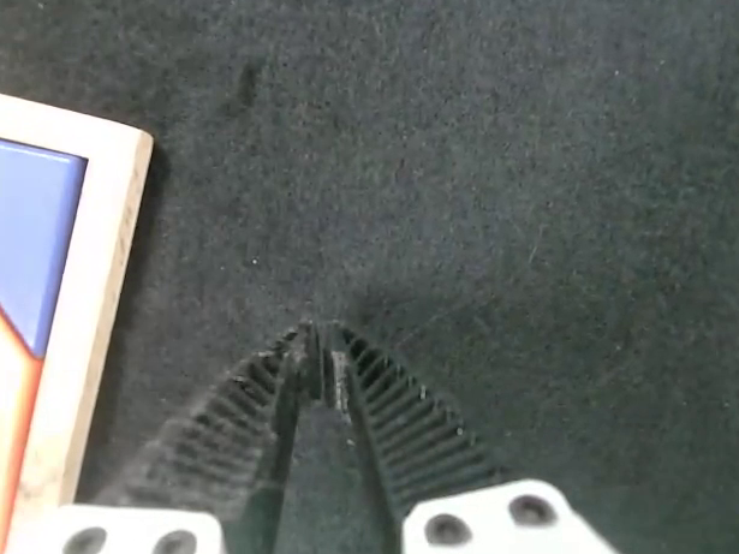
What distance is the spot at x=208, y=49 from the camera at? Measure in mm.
133 millimetres

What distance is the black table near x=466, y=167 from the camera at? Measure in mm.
136 millimetres

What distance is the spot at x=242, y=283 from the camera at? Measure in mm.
136 millimetres

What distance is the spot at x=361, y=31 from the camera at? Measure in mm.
134 millimetres

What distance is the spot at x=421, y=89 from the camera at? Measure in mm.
135 millimetres

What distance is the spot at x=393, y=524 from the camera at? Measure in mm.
81 millimetres

